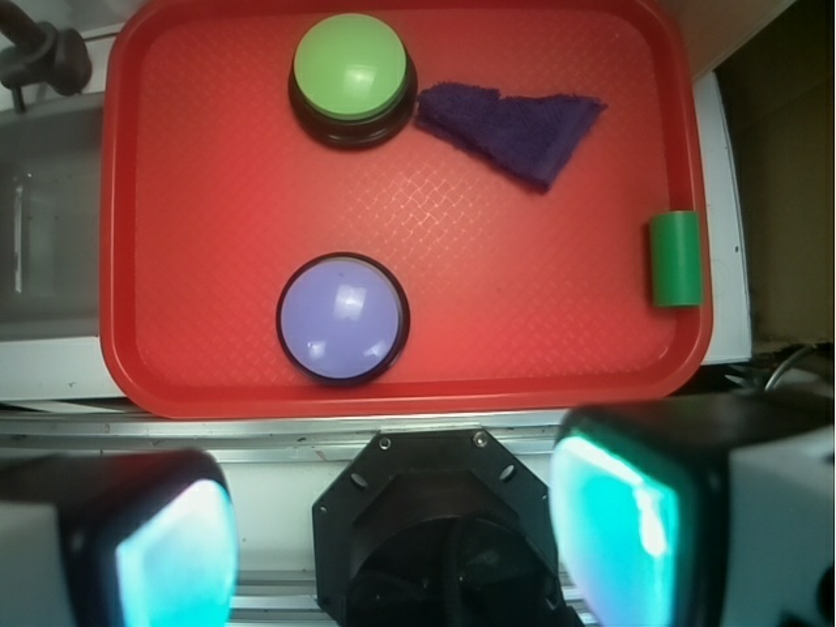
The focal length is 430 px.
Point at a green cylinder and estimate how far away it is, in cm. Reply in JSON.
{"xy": [675, 257], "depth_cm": 27.3}
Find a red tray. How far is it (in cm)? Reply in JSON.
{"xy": [523, 312], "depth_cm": 29.2}
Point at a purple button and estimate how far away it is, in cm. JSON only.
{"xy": [341, 315], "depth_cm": 25.5}
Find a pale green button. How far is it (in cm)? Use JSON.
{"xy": [349, 67], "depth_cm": 26.1}
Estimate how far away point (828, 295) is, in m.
0.26
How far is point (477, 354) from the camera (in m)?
0.29
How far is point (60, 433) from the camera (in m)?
0.28
